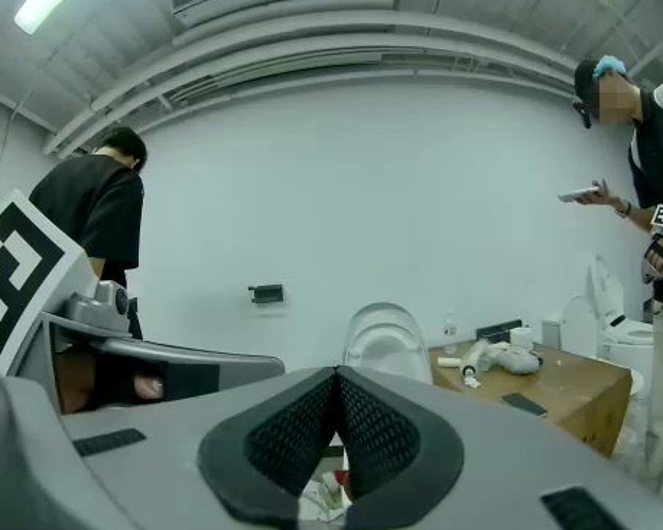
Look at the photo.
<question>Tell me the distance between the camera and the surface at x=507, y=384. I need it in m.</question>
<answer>0.58</answer>
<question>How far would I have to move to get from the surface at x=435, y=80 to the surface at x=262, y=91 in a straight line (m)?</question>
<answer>1.30</answer>
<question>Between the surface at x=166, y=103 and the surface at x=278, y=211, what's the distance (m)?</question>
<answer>1.30</answer>
